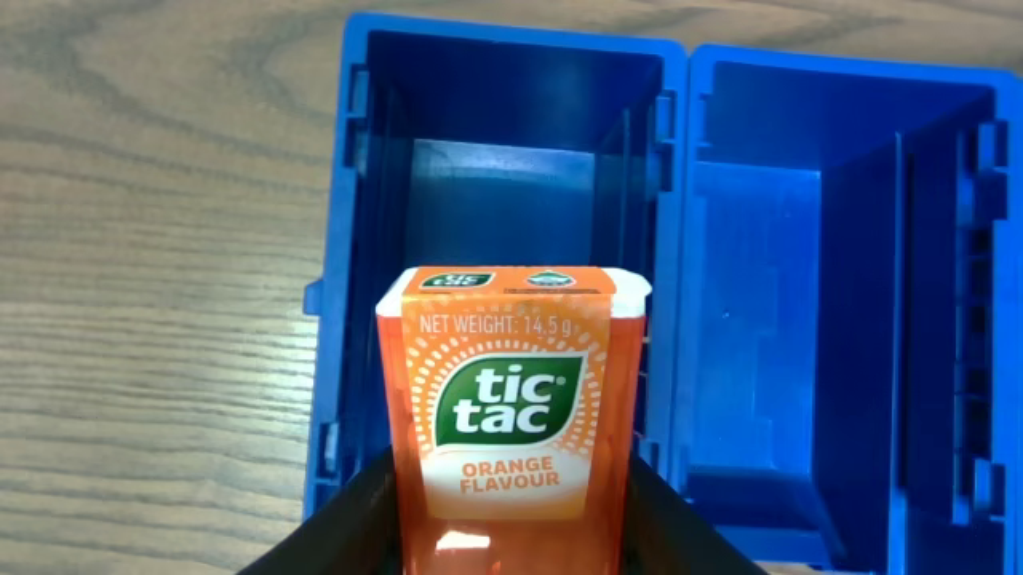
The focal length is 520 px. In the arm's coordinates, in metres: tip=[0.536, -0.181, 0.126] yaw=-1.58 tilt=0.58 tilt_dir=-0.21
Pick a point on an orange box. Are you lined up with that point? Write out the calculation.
Orange box: at (515, 417)
Going straight down, the gripper lands at: (501, 480)
Error right in the image ≈ 0.000 m
Error up in the image ≈ 0.015 m
Image right, in the arm's axes = (cos(yaw), sin(yaw)) = (cos(-1.58), sin(-1.58)) = (-0.009, -1.000)
Image up, in the arm's axes = (-sin(yaw), cos(yaw)) = (1.000, -0.009)
Move = error right * image right + error up * image up = 0.000 * (-0.009, -1.000) + 0.015 * (1.000, -0.009) = (0.015, 0.000) m
New position = tip + move = (0.536, -0.181) + (0.015, 0.000) = (0.551, -0.181) m
Length of the move = sqrt(0.015^2 + 0.000^2) = 0.015 m
Lined up (within 0.02 m)? 0.015 < 0.02, so yes
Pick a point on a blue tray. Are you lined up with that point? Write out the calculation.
Blue tray: at (672, 176)
Going straight down, the gripper lands at: (501, 480)
Error right in the image ≈ 0.049 m
Error up in the image ≈ 0.072 m
Image right, in the arm's axes = (cos(yaw), sin(yaw)) = (cos(-1.58), sin(-1.58)) = (-0.009, -1.000)
Image up, in the arm's axes = (-sin(yaw), cos(yaw)) = (1.000, -0.009)
Move = error right * image right + error up * image up = 0.049 * (-0.009, -1.000) + 0.072 * (1.000, -0.009) = (0.072, -0.050) m
New position = tip + move = (0.536, -0.181) + (0.072, -0.050) = (0.608, -0.231) m
Length of the move = sqrt(0.072^2 + (-0.050)^2) = 0.088 m
Lined up (within 0.02 m)? 0.088 >= 0.02, so no
